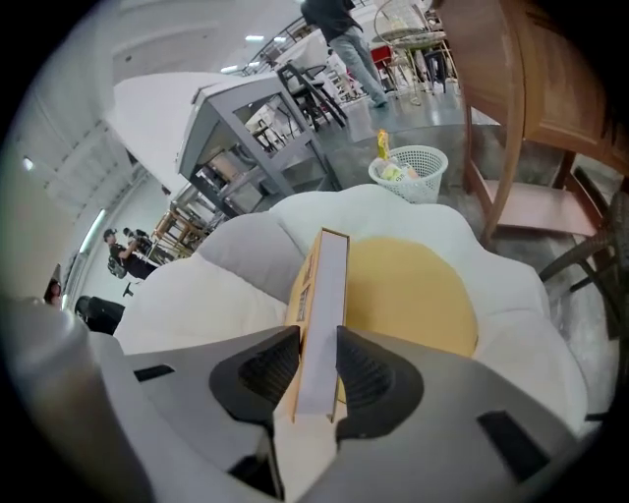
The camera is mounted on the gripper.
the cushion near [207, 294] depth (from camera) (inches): 10.5
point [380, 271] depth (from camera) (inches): 11.8
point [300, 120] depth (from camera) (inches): 22.3
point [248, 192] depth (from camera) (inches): 50.4
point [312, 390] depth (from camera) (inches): 3.7
